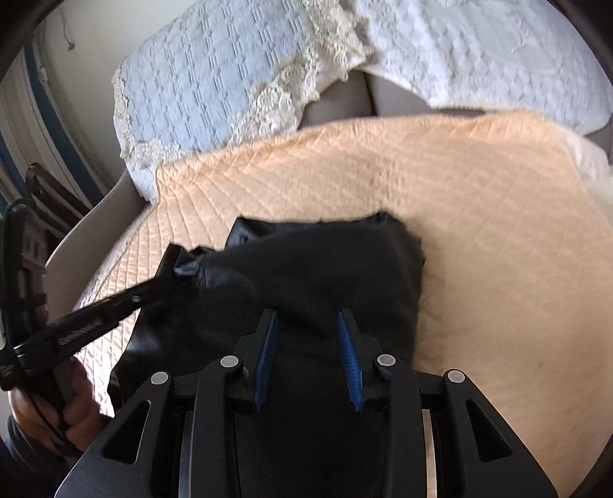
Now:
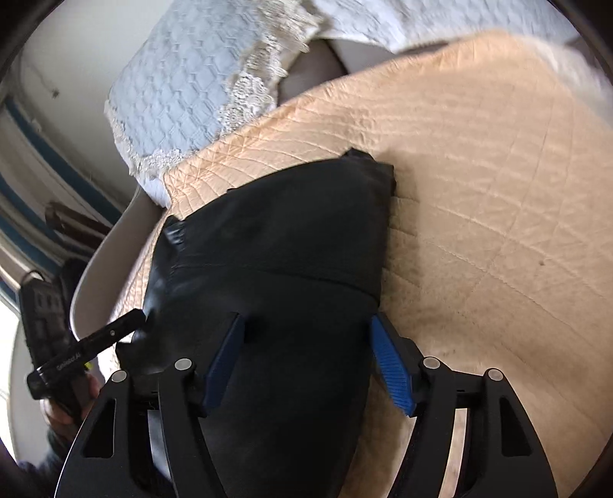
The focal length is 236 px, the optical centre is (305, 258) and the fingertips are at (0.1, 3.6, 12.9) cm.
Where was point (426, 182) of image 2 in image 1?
[454, 268]
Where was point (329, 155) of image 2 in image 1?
[354, 205]
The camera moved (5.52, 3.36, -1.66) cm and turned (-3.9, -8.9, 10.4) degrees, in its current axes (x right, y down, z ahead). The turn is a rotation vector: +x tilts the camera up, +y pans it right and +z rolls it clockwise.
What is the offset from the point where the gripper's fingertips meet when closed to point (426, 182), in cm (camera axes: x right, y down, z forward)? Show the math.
Same point in image 1: (454, 268)
Lens distortion: too large to triangulate
Depth ≈ 17.1 cm
Right of the camera ≈ 10.1 cm
Down from the camera ≈ -6.3 cm
From the fingertips = (right, down, depth) − fingertips = (10.1, -6.3, 17.1) − (0.1, 3.6, 12.9) = (10.0, -9.9, 4.2) cm
Between the fingers? no
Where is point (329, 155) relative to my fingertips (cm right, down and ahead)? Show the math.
Same point in image 1: (354, 205)
Lens distortion: small
Corrected for the turn = (354, 205) rotated by (3.9, 8.9, -10.4) degrees = (382, 173)
Shift in x = 382 − 329 = 53 px
Pixels from centre = 382 − 305 = 77 px
Depth = (focal length × move right − pixels from centre × move ahead) / shift = (236 × 5.52 − 77 × (-1.66)) / 53 = (1302.72 − (-127.82)) / 53 = 1430.54 / 53 = 27.0 cm
Right of the camera ≈ 2.9 cm
Down from the camera ≈ -12.6 cm
From the fingertips = (right, down, depth) − fingertips = (2.9, -12.6, 27.0) − (0.1, 3.6, 12.9) = (2.8, -16.2, 14.1) cm
Between the fingers? no
